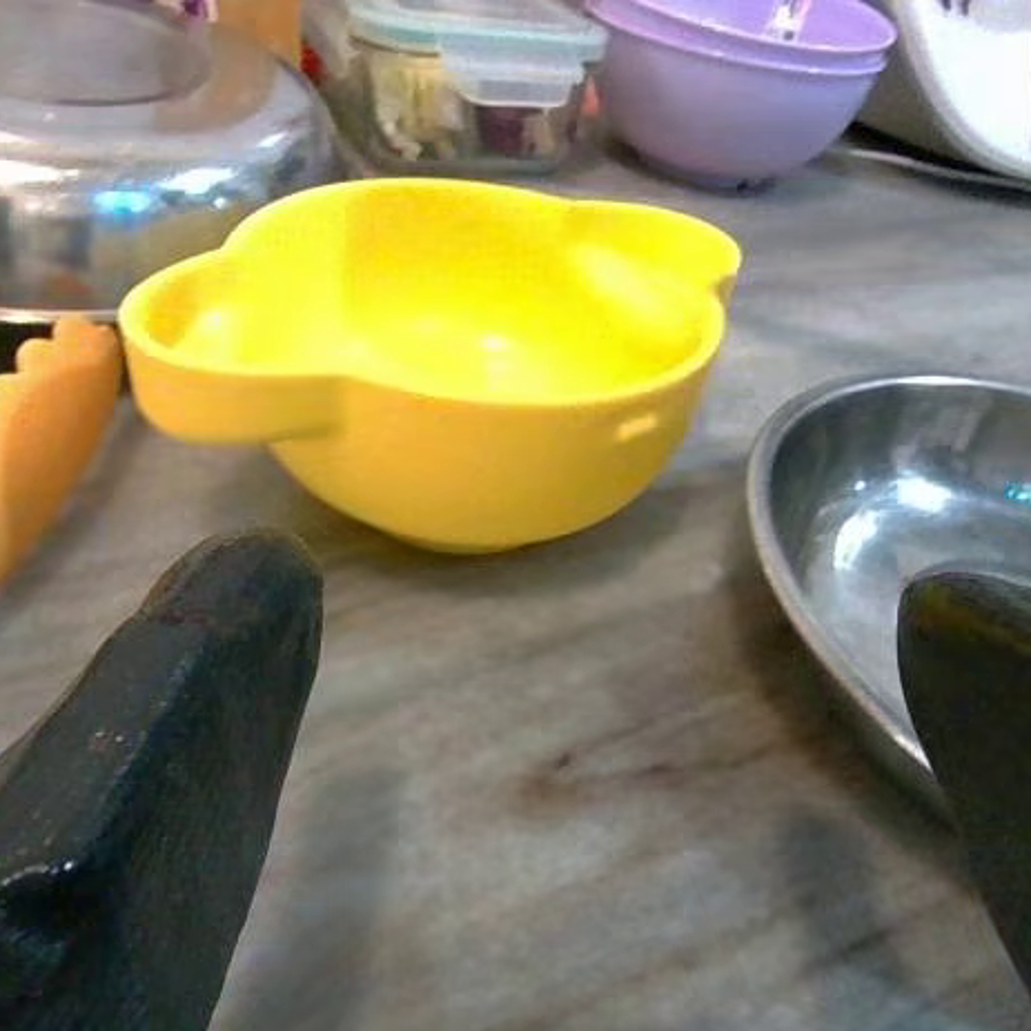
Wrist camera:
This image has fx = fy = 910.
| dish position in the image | (x=1009, y=513) |
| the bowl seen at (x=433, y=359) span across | 10.9 centimetres. |
